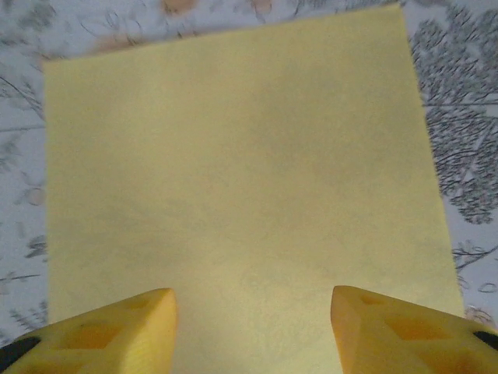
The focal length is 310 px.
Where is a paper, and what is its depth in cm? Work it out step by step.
Pixel: (246, 171)
Opposite edges: (48, 241), (435, 177)
Apparent size = √((435 − 48)² + (241 − 177)²) = 392 px
True size ≈ 19.5 cm
Depth = focal length × true size ÷ apparent size = 310 × 19.5 ÷ 392 = 15.4 cm
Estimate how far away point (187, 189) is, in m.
0.15
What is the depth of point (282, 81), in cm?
15.6
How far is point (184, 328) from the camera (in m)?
0.14
